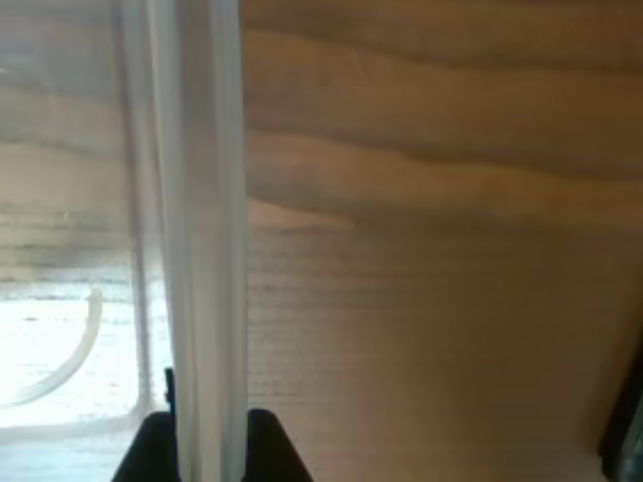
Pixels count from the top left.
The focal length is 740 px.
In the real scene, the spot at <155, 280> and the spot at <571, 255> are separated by 120 millimetres, point to point.
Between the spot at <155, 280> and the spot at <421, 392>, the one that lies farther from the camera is the spot at <421, 392>.
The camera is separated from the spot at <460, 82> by 193 millimetres.
